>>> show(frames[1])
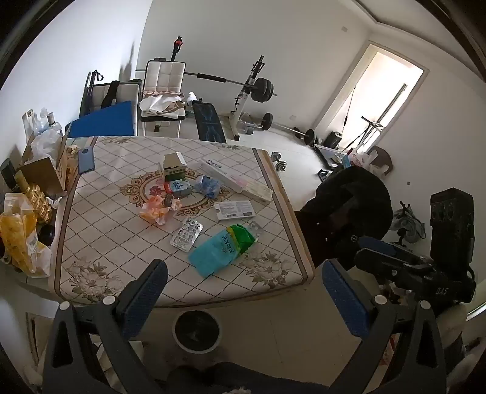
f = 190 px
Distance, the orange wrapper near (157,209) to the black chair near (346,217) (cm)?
109.3
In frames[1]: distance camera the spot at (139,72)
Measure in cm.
151.1
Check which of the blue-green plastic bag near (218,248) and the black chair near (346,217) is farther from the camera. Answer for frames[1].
black chair
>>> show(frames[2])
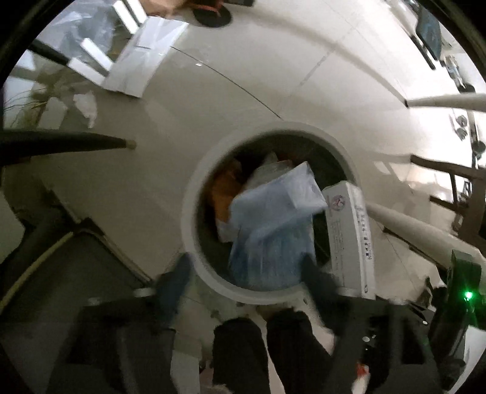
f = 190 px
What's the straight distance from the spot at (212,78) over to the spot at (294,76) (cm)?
21.9
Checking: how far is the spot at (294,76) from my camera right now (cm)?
41.0
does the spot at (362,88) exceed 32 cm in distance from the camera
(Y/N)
Y
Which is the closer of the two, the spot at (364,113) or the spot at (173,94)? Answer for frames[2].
spot at (173,94)
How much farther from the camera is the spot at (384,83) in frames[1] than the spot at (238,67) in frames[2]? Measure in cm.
142.9
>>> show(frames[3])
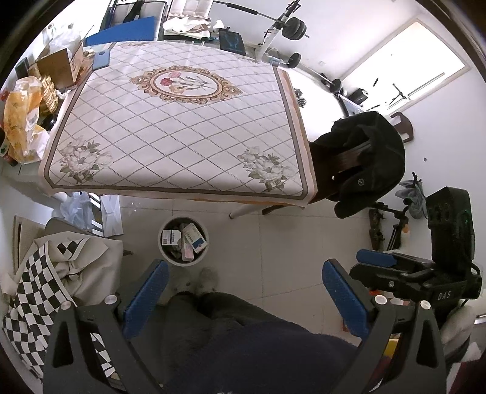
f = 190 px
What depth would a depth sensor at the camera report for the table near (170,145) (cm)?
46.5
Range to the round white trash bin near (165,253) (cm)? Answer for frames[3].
82.9
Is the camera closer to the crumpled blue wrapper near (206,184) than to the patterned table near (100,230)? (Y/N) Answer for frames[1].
N
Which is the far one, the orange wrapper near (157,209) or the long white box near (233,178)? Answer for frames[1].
long white box
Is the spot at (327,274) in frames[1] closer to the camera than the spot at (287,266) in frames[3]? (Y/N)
Y
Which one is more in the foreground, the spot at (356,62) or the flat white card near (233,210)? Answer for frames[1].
flat white card near (233,210)
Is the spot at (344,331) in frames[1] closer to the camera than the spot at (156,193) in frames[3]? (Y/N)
N
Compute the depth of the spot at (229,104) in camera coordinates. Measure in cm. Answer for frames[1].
227.0
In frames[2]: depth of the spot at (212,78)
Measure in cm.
39.0
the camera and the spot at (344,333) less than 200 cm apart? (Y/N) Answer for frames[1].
Y
